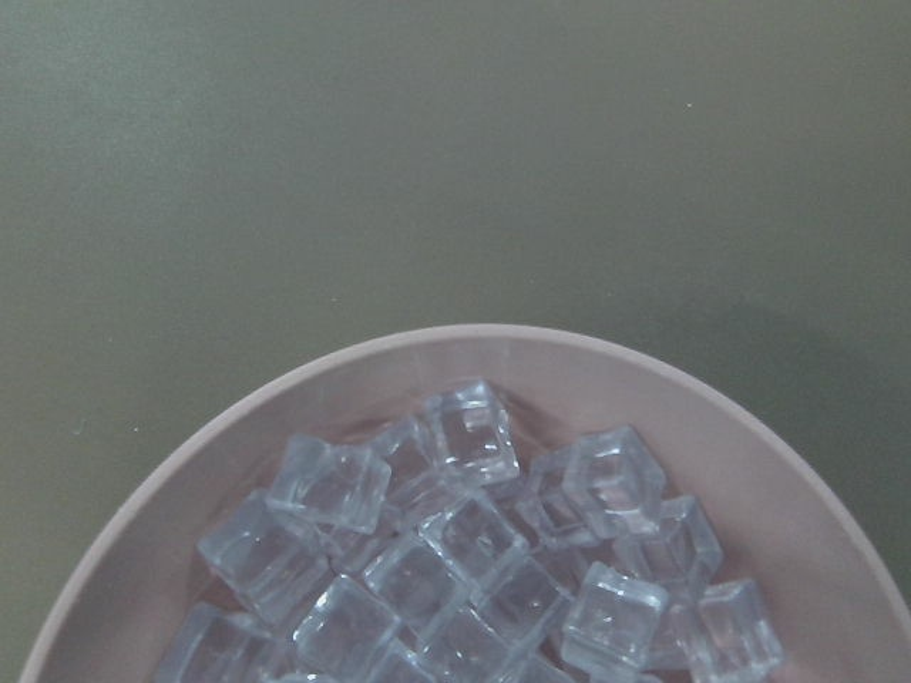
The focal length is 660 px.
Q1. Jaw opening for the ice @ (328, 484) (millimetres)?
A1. 29 mm

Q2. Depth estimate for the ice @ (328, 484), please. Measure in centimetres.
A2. 17.7 cm

